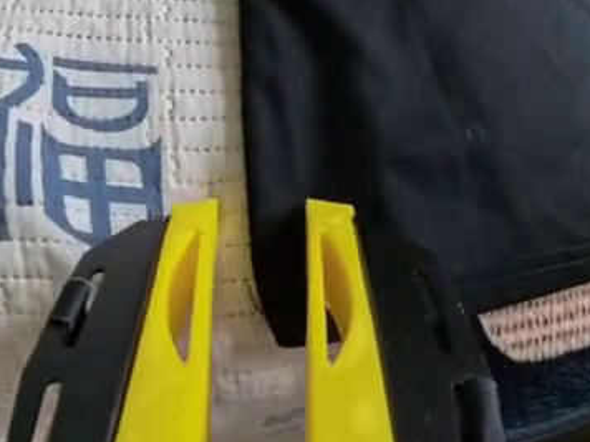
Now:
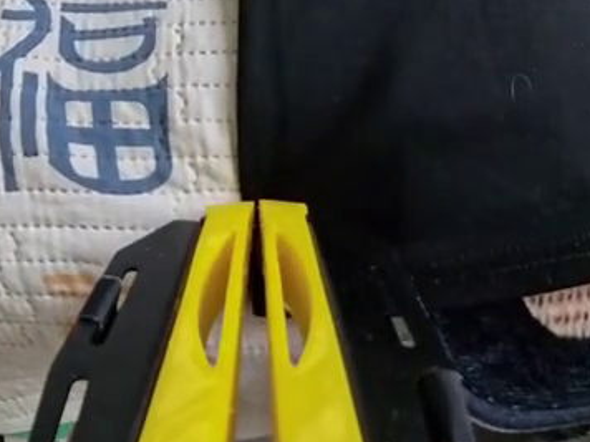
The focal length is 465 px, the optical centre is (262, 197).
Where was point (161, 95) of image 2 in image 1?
[155, 157]
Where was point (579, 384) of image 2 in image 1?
[535, 403]
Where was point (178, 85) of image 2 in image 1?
[170, 148]
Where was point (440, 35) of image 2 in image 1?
[403, 103]
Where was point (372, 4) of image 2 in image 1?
[345, 75]
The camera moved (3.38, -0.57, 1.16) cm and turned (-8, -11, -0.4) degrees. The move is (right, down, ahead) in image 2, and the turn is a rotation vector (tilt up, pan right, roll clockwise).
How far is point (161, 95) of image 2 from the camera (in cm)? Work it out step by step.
Same point in image 1: (155, 157)
Lens distortion: small
Without the rotation = (155, 157) rotated by (8, 11, 0.4) degrees = (245, 92)
Shift in x = 245 - 161 = 84 px
Pixels from centre = 245 - 262 = -17 px
Depth = (focal length * move right - pixels from centre * move ahead) / shift = (465 * 3.38 - (-17) * 1.16) / 84 = (1571.7 - (-19.72)) / 84 = 1591.42 / 84 = 18.9 cm
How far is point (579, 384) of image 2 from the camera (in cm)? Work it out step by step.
Same point in image 1: (535, 403)
Lens distortion: too large to triangulate
Depth by eye: about 18.0 cm
